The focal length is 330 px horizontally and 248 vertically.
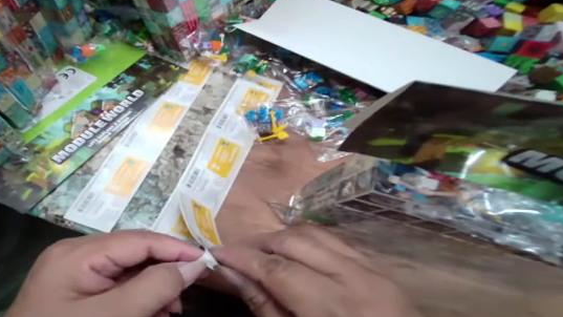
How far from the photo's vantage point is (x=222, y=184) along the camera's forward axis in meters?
0.29

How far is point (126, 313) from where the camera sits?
14.1cm

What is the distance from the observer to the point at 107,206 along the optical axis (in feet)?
0.89

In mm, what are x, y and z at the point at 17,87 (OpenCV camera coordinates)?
(-227, -81, 237)

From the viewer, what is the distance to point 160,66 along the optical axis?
13.80 inches

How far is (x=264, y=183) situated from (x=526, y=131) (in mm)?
200

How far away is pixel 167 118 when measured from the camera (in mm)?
327

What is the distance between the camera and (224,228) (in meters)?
0.29

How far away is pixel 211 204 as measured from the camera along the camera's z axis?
0.916 feet

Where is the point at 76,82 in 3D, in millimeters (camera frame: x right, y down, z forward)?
(-219, -110, 313)

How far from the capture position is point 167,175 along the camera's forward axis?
0.984 ft

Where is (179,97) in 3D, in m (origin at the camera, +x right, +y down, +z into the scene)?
(-0.110, -0.088, 0.346)

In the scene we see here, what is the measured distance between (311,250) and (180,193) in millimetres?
114

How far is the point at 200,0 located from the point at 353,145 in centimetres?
28.1

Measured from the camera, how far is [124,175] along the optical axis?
28.8cm
